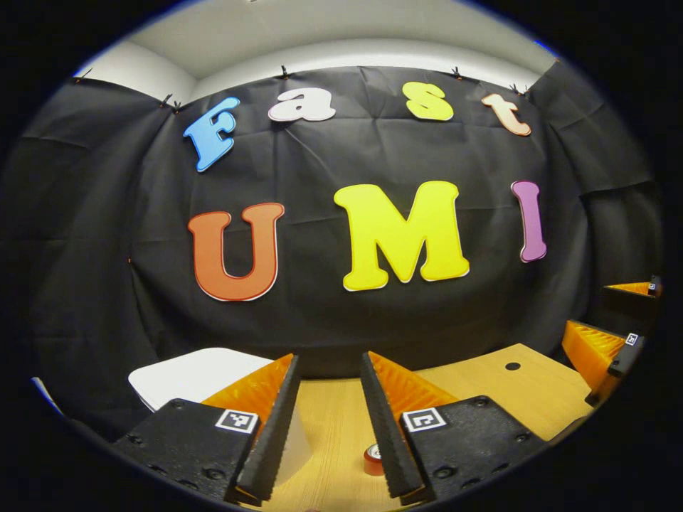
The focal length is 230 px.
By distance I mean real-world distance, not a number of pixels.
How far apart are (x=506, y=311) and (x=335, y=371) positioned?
557 millimetres

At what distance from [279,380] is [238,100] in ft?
3.197

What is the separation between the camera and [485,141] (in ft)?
1.889

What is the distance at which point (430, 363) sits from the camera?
570 mm

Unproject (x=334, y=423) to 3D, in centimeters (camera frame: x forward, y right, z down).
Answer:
(38.0, -1.4, 42.7)

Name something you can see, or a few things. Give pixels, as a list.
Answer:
- can (373, 459)

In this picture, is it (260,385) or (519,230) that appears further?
(519,230)

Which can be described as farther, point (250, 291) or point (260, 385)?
point (250, 291)

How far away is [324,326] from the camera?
54.9 centimetres

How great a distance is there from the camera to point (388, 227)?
554 mm

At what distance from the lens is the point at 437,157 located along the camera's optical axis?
22.82 inches

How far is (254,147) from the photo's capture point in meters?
0.605

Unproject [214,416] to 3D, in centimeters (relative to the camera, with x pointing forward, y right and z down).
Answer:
(5.4, -4.7, 6.8)

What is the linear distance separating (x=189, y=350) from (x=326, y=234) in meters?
0.599

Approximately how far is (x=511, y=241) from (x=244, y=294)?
2.556 ft

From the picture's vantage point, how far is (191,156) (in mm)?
604

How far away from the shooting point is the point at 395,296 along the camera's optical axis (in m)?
0.545
